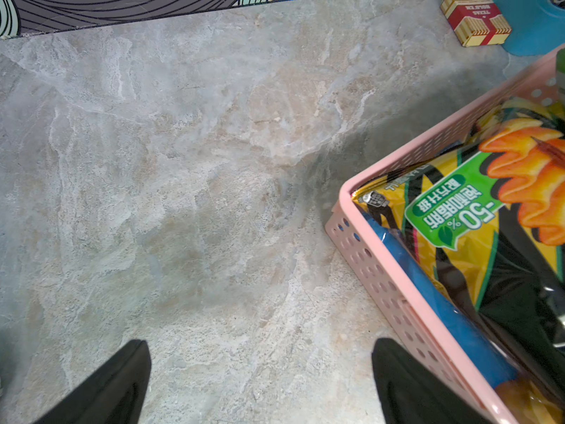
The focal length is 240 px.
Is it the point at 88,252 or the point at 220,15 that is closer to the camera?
the point at 88,252

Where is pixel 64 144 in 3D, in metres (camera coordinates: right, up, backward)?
(-0.258, 0.075, -0.259)

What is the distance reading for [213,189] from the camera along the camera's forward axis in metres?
0.27

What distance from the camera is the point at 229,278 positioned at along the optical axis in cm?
23.5

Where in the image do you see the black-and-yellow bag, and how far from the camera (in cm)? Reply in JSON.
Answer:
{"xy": [513, 227], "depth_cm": 16.9}

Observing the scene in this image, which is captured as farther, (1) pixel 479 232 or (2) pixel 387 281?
(2) pixel 387 281

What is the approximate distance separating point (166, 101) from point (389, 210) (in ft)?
0.95

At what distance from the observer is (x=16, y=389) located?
6.97 inches

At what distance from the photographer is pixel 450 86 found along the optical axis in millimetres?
374

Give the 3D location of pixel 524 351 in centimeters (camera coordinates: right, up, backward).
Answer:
(14.5, -7.9, -15.7)

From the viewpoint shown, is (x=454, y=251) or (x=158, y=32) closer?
(x=454, y=251)

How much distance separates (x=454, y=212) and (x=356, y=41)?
0.32m

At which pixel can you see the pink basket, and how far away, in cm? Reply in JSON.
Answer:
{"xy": [385, 264], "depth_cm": 17.7}

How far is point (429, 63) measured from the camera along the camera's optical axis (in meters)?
0.39

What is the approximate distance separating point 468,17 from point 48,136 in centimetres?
61.5

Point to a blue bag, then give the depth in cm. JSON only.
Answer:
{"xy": [436, 296], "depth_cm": 20.3}

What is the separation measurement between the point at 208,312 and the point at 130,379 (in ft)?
0.50

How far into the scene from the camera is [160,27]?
1.133 feet

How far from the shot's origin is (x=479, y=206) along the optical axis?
17.9 centimetres

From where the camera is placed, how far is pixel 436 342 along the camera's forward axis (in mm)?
169
